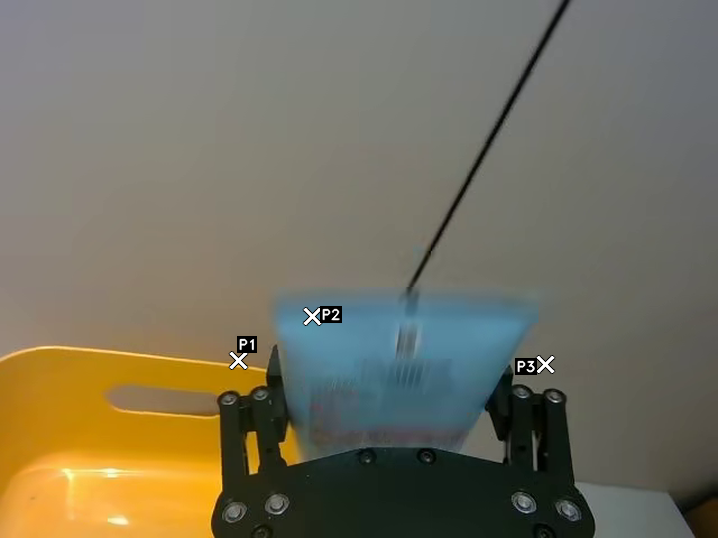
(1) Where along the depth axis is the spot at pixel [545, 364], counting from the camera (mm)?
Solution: About 349 millimetres.
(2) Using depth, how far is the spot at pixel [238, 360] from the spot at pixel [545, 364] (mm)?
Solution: About 239 millimetres.
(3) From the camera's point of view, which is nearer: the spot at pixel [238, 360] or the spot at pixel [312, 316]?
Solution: The spot at pixel [312, 316].
